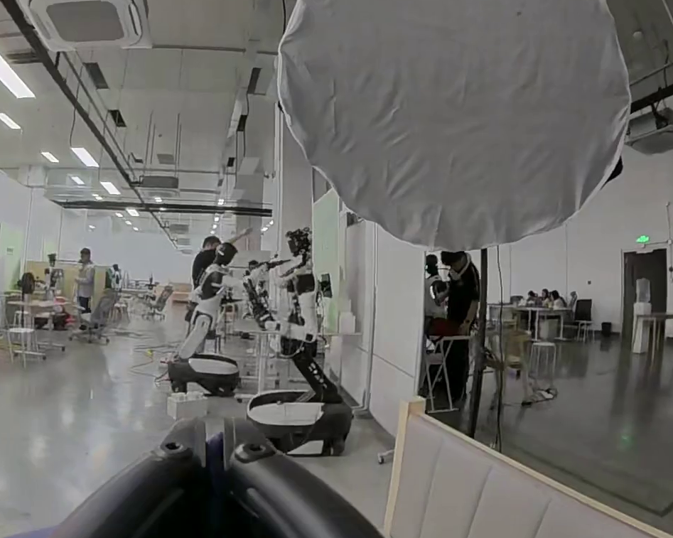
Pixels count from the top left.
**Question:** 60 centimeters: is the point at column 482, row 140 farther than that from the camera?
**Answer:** yes

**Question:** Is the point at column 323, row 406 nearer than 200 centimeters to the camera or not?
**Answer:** no

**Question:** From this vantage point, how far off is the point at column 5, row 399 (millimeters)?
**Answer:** 2556 millimeters

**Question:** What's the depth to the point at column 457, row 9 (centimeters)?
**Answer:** 70.0 centimeters

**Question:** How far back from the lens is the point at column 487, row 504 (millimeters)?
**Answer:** 662 millimeters

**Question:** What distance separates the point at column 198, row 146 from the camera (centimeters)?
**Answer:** 798.6 centimeters

